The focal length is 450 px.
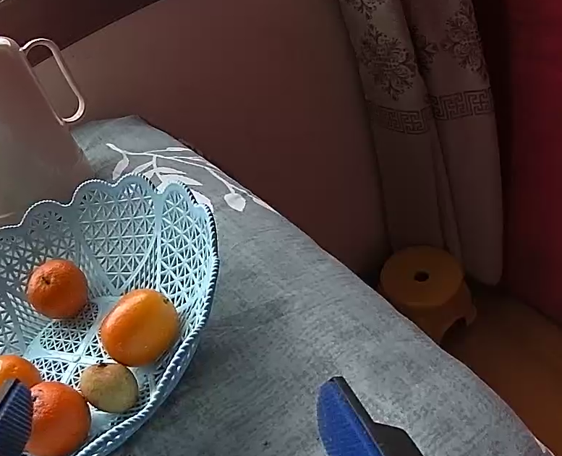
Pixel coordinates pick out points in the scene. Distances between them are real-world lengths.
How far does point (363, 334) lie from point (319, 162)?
2.421 feet

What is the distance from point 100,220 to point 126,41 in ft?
1.48

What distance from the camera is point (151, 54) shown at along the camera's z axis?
2.116 ft

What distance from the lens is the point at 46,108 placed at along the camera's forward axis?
0.37m

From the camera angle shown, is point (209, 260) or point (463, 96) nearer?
point (209, 260)

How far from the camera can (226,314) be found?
0.23m

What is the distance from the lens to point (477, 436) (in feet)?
0.49

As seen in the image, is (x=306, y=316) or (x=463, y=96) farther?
(x=463, y=96)

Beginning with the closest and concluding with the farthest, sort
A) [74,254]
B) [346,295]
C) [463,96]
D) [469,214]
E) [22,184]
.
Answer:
[346,295] < [74,254] < [22,184] < [463,96] < [469,214]

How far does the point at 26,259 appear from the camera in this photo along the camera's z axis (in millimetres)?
278

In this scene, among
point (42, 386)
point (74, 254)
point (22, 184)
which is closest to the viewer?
point (42, 386)

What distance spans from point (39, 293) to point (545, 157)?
2.932ft

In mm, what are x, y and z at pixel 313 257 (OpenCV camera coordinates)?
(19, 17, 260)

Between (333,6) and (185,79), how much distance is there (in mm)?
344

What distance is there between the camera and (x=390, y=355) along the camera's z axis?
188mm

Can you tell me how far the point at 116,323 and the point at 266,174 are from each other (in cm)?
66.6

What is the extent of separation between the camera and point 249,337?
218mm

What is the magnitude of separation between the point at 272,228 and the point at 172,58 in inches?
19.47

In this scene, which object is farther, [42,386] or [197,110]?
[197,110]

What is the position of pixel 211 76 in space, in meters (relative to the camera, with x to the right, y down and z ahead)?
(-0.107, -0.257, 0.716)

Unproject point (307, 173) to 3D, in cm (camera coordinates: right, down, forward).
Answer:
(5.5, -11.0, 90.7)

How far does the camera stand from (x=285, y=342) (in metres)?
0.21

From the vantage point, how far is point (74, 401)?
178 mm
